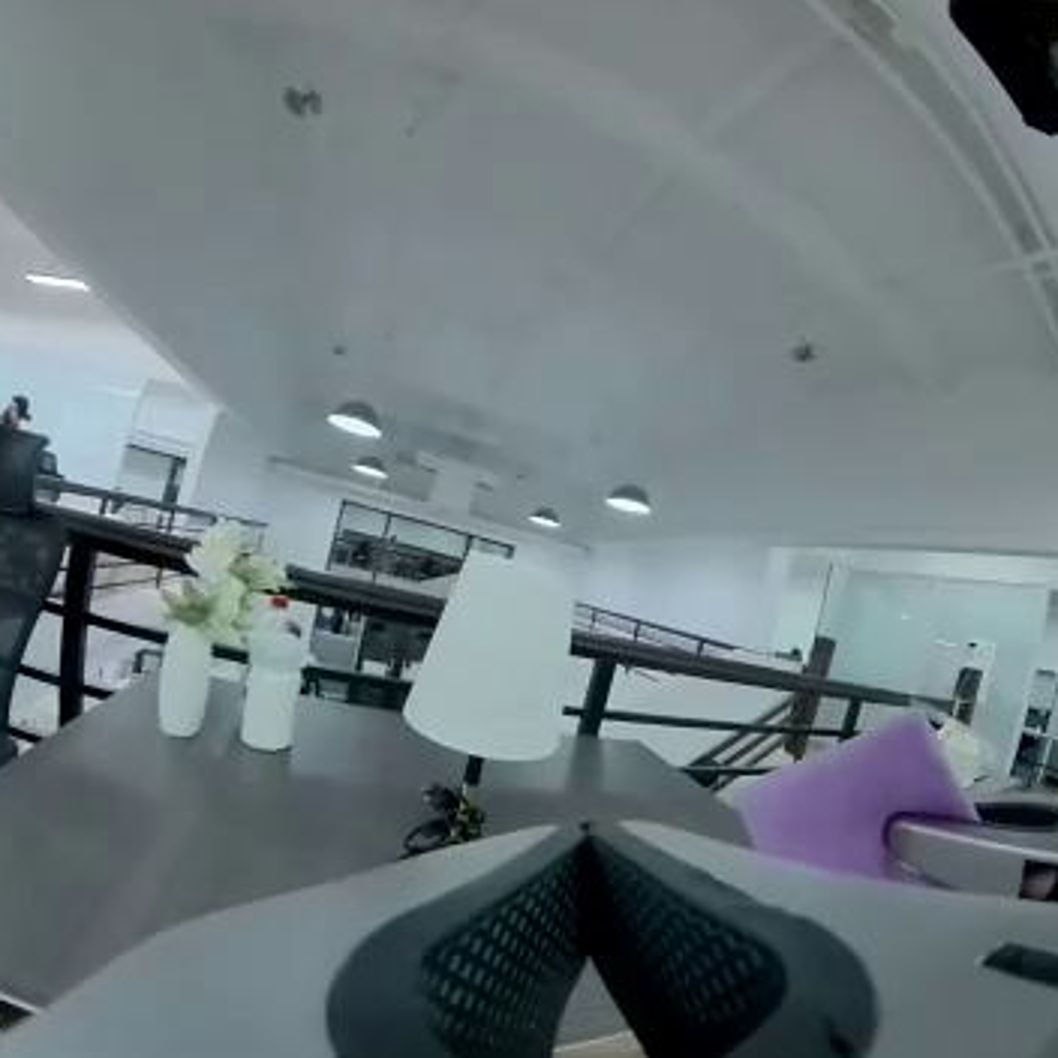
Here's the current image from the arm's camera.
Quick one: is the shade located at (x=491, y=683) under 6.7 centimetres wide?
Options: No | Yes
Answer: No
